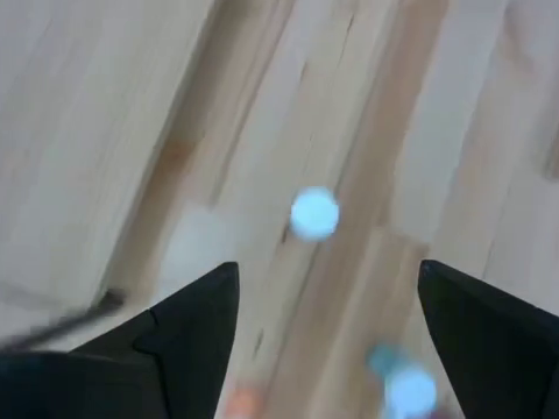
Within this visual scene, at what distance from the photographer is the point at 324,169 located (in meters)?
0.27

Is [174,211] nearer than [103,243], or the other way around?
[103,243]

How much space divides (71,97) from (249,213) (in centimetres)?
12.8

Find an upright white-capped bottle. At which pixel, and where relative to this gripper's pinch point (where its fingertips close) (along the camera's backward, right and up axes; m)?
(315, 215), offset (-0.094, 0.005, 0.017)

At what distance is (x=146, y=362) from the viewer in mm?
56

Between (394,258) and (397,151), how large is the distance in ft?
0.26

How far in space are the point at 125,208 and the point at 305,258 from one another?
0.12m

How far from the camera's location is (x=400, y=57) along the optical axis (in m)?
0.28

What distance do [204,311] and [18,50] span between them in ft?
0.76

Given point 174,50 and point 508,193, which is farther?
point 508,193

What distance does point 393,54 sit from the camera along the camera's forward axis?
0.915 ft

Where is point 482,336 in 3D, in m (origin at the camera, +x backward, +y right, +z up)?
(-0.075, 0.042, -0.026)

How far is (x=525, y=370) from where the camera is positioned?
2.45 inches

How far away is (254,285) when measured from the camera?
0.856ft

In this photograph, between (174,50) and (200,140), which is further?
(200,140)

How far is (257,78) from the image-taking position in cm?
27.4

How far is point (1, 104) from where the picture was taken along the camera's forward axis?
0.22m

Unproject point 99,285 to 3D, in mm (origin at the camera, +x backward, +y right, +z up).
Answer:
(-214, -101, -43)
